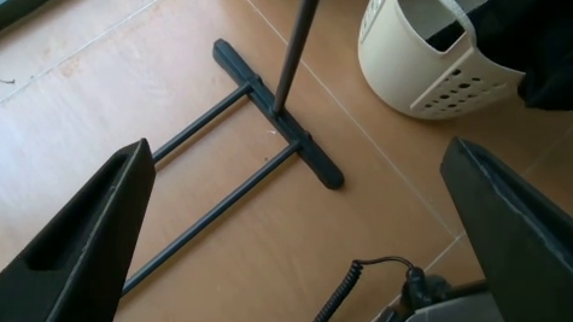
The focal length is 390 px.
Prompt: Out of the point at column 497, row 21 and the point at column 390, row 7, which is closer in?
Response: point at column 497, row 21

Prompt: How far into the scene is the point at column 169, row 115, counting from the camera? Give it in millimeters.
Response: 863

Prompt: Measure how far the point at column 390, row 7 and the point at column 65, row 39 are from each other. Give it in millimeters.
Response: 702

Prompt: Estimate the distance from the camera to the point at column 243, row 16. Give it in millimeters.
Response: 934

